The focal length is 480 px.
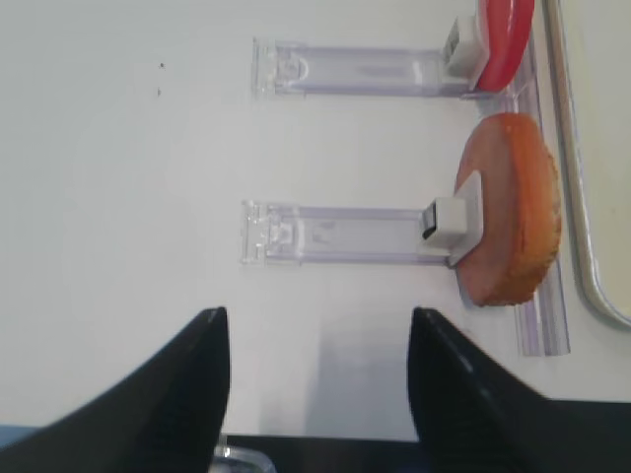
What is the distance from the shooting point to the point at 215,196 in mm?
301

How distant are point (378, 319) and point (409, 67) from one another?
0.170 metres

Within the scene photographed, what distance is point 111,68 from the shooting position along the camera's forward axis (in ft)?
1.071

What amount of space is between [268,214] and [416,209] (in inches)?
3.60

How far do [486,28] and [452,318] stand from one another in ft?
0.555

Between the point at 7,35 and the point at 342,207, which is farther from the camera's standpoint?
the point at 7,35

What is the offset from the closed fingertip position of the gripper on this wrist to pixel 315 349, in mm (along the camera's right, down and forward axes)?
(-1, 48, 153)

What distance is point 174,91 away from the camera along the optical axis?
12.68 inches

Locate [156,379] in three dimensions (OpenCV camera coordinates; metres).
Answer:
(-0.027, 0.028, 0.083)

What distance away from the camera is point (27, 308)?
27.9 centimetres

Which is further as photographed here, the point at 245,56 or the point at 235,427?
the point at 245,56

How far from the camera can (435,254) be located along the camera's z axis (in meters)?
0.285

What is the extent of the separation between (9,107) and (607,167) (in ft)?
1.266

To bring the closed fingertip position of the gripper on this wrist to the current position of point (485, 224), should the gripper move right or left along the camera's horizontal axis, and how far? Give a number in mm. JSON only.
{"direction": "right", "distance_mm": 80}

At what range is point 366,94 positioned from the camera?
1.060ft

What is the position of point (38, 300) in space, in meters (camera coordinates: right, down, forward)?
(-0.160, 0.049, 0.281)

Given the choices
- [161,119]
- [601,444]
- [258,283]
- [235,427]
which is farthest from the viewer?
[161,119]

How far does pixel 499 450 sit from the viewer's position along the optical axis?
0.220 ft

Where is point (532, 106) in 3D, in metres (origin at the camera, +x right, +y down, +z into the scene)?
(0.142, -0.071, 0.319)

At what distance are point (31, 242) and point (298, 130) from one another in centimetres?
17.6

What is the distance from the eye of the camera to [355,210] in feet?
0.980

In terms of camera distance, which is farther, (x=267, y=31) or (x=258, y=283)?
(x=267, y=31)

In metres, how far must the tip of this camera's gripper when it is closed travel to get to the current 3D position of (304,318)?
0.161

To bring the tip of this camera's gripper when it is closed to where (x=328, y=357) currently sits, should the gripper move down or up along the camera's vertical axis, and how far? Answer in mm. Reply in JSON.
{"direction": "down", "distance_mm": 52}

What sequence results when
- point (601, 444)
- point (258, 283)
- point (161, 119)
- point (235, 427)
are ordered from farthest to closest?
point (161, 119), point (258, 283), point (235, 427), point (601, 444)

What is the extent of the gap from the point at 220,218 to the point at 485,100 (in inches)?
7.51

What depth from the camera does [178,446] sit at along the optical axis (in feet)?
0.267
